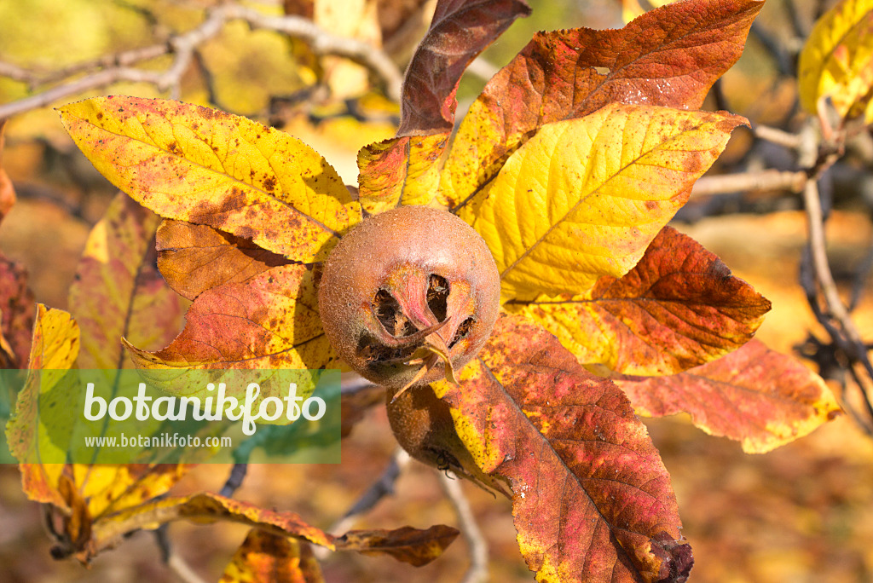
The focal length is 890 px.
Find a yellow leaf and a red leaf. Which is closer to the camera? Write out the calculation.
Yellow leaf: at (216, 173), depth ≈ 20.2 cm
Red leaf: at (656, 311), depth ≈ 22.3 cm
Comparison: 20.2 < 22.3
Closer to the camera: yellow leaf
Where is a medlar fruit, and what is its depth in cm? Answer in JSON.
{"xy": [409, 297], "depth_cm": 18.6}
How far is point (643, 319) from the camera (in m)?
0.22
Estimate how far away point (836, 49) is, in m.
0.30
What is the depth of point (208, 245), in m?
0.21
